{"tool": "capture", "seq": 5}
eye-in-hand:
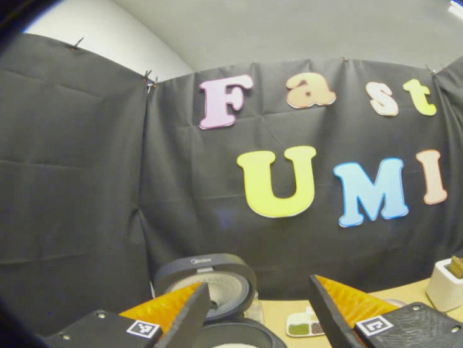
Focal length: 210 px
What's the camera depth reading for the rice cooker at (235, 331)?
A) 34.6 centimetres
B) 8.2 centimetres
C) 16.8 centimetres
A
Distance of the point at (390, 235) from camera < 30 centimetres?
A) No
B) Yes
A
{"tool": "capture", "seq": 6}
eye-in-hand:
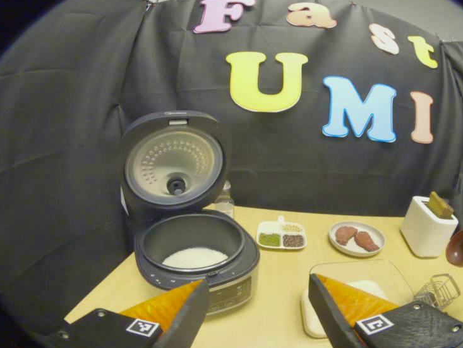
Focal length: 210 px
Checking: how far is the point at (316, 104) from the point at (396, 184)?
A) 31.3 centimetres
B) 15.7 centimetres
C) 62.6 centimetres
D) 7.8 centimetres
C
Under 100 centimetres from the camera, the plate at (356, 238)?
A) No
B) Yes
B
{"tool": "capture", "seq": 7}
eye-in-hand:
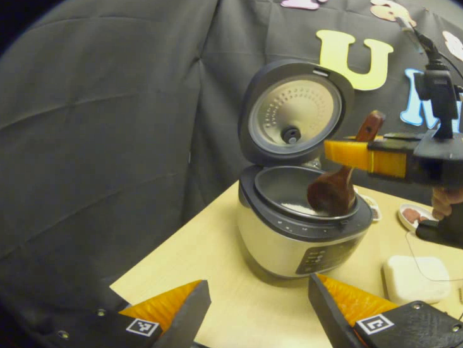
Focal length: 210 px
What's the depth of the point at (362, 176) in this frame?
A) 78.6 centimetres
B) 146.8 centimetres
A
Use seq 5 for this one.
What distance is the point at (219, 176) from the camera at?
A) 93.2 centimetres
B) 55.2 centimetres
A
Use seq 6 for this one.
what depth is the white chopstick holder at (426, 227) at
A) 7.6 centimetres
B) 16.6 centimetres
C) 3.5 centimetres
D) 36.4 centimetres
D
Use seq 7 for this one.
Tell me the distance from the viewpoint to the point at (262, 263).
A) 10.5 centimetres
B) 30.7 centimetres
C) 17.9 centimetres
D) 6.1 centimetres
B
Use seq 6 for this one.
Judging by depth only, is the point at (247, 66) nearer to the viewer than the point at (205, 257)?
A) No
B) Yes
A
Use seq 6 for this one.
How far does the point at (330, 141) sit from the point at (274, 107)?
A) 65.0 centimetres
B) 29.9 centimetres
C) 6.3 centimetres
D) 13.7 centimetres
B
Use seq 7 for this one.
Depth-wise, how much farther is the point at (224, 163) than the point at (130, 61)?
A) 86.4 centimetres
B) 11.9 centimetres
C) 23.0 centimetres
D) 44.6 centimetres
D
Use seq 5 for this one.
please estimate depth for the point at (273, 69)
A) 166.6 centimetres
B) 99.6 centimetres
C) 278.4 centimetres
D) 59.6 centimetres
B
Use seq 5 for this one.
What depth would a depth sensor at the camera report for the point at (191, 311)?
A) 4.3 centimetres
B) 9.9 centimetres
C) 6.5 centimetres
B
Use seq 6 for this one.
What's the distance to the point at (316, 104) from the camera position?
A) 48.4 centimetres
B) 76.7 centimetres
B
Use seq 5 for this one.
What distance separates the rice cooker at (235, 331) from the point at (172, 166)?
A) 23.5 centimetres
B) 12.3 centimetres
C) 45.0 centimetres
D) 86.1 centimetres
D
